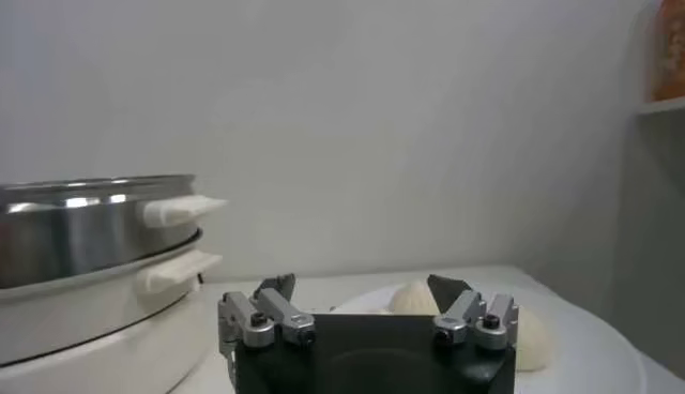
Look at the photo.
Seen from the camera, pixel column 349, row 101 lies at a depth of 63.4cm.
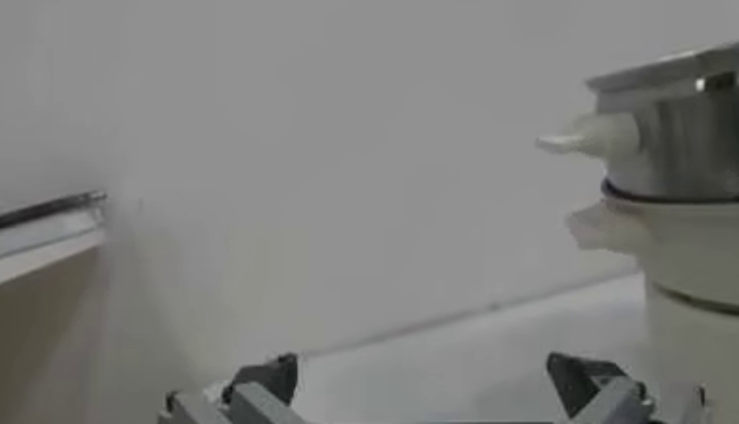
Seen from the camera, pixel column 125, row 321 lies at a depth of 73.4cm.
